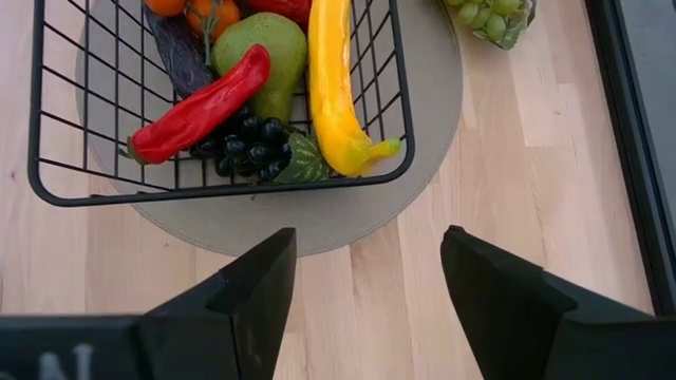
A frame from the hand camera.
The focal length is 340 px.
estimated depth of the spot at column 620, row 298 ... 33.9 cm
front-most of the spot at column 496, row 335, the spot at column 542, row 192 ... The spot at column 496, row 335
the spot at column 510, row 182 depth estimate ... 34.9 cm
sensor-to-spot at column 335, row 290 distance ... 31.2 cm
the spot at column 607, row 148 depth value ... 36.6 cm
